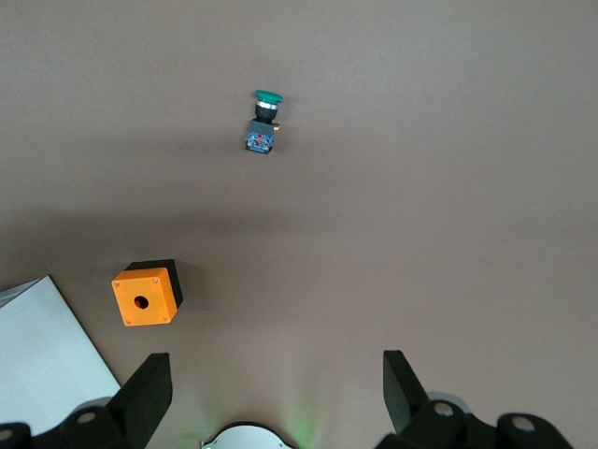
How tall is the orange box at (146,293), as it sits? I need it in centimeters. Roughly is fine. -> 6 centimeters
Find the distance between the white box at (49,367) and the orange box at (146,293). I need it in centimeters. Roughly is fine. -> 18 centimeters
